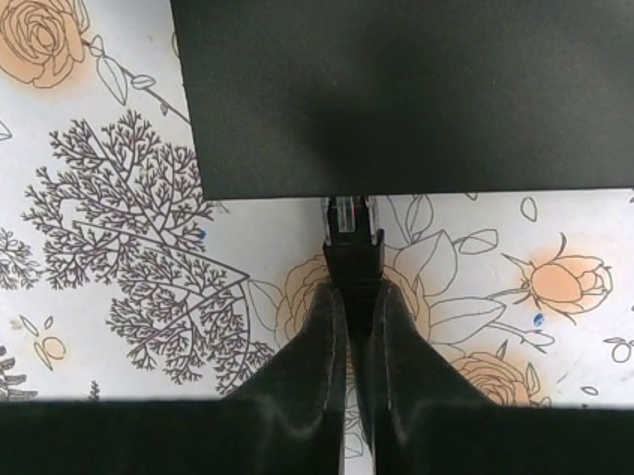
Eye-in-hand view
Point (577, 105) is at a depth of 10cm.
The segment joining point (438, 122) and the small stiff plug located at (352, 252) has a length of 4cm.
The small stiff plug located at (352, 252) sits 14cm from the camera.
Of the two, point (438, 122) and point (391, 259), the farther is point (391, 259).
